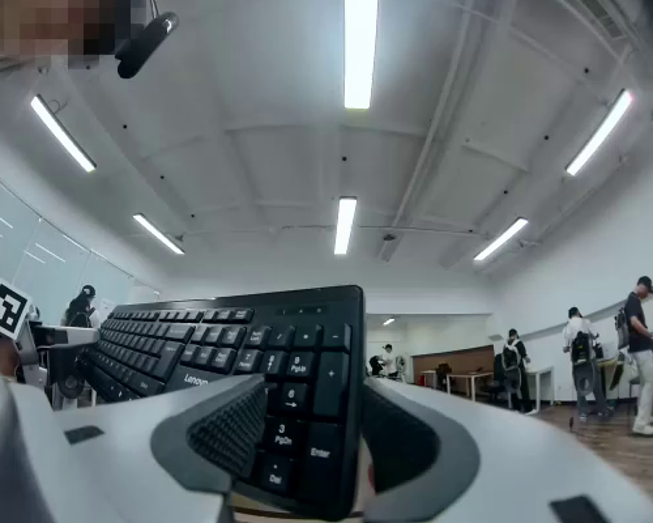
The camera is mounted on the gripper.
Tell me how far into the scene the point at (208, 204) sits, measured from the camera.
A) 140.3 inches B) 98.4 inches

A) 140.3 inches

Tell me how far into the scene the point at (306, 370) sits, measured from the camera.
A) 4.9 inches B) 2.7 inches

A) 4.9 inches

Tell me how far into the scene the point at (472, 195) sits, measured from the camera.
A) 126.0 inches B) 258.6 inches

A) 126.0 inches

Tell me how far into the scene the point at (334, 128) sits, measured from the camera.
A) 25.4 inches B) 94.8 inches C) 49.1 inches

B) 94.8 inches

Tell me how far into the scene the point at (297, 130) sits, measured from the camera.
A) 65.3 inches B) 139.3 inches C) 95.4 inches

C) 95.4 inches

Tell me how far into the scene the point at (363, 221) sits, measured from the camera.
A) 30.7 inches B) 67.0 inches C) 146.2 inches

C) 146.2 inches

